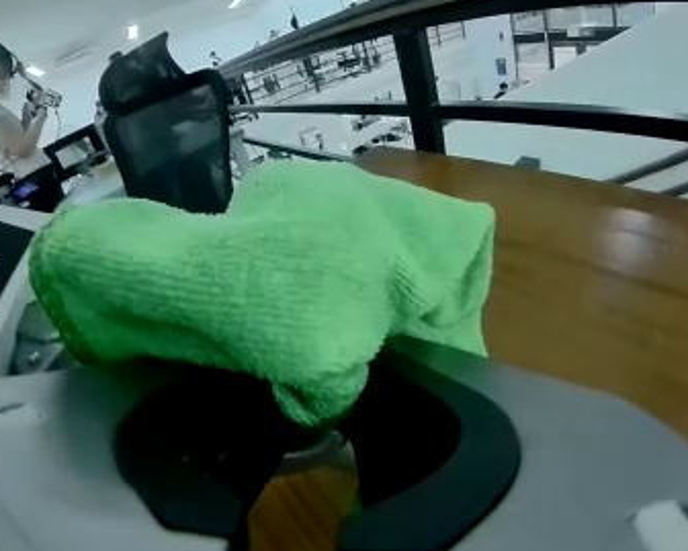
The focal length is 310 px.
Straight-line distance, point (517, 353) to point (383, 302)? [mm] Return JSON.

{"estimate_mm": 198}

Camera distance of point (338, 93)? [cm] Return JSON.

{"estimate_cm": 397.5}

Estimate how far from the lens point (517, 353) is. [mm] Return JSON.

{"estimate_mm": 230}

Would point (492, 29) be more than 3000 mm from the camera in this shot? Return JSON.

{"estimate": true}

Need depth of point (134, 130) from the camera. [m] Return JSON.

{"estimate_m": 0.782}

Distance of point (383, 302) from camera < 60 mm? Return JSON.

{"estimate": false}

